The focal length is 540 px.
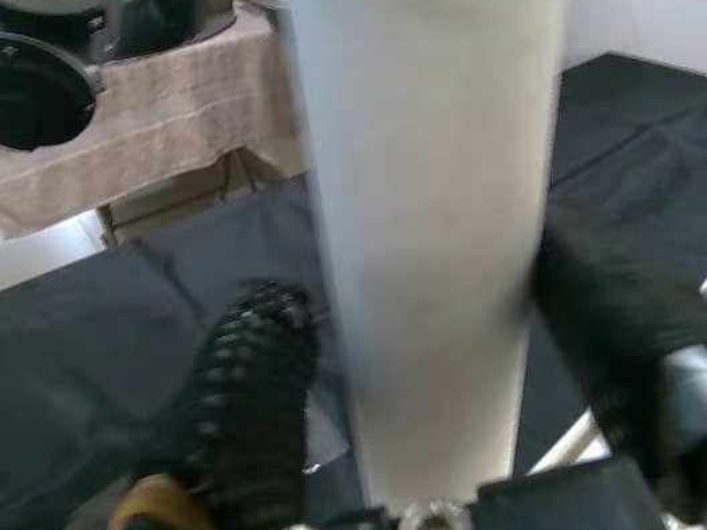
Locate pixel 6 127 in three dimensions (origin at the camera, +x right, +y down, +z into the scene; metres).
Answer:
(-0.175, -0.069, 0.274)

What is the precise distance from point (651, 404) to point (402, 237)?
0.125 ft

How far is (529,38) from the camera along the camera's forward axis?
0.065 meters

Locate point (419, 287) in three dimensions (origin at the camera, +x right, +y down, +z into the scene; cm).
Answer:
(1.0, 0.3, 8.1)

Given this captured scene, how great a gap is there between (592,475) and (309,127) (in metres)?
0.056

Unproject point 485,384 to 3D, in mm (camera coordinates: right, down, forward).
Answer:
(23, 20, 93)

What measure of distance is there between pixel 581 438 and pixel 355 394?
0.228 metres

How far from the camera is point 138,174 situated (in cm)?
81.1

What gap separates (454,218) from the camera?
0.247 feet

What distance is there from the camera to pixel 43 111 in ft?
0.899

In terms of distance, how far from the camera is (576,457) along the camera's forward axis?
0.275m

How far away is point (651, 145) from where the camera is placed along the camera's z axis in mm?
623

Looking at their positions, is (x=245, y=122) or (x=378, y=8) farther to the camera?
(x=245, y=122)

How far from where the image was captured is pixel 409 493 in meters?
0.107

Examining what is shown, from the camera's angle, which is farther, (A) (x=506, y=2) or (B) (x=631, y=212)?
(B) (x=631, y=212)

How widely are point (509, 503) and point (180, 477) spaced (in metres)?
0.040

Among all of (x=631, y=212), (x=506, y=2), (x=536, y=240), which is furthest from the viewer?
(x=631, y=212)

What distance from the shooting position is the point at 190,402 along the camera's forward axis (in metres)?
0.077

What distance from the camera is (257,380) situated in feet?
0.264

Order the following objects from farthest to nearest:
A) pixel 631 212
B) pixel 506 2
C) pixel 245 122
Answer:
pixel 245 122, pixel 631 212, pixel 506 2

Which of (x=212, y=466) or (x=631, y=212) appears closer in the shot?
(x=212, y=466)

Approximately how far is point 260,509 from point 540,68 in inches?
2.68

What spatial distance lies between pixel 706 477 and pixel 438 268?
42mm
